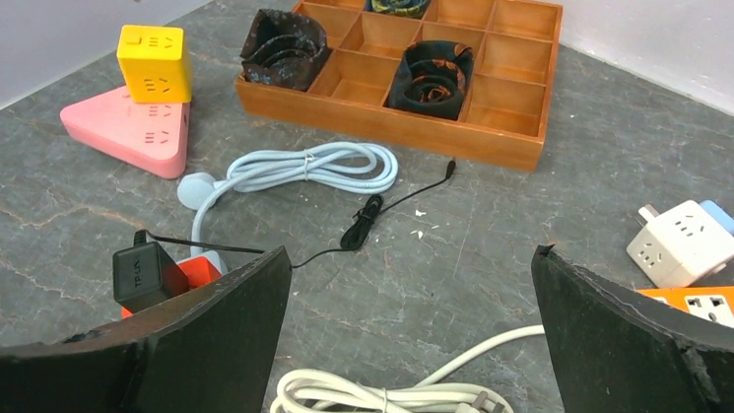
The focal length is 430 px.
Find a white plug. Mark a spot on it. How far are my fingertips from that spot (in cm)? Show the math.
Where the fingertips would meet: at (411, 256), depth ~ 15.0 cm
White plug: at (683, 246), depth ~ 34.9 cm
Forward = object depth - fingertip depth = 34.9 - 15.0 = 19.9 cm
Right of the fingertips ~ 22.2 cm
Down from the fingertips ~ 1.5 cm
Total distance = sqrt(forward**2 + right**2 + down**2) = sqrt(19.9**2 + 22.2**2 + 1.5**2) = 29.9 cm
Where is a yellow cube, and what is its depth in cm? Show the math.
Pixel: (152, 53)
Edges: (154, 27), (154, 103)
Span in pixels = 103 - 27 = 76 px
Actual span ~ 8.1 cm
Depth = focal length * actual span / span in pixels = 430 * 8.1 / 76 = 45.8 cm
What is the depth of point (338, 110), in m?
0.465
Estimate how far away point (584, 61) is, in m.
0.573
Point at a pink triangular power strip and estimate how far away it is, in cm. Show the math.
Pixel: (137, 132)
Edges: (64, 109), (186, 144)
Span in pixels = sqrt((186 - 64)**2 + (144 - 109)**2) = 127 px
Actual span ~ 13.0 cm
Depth = focal length * actual span / span in pixels = 430 * 13.0 / 127 = 44.0 cm
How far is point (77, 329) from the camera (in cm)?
36.3
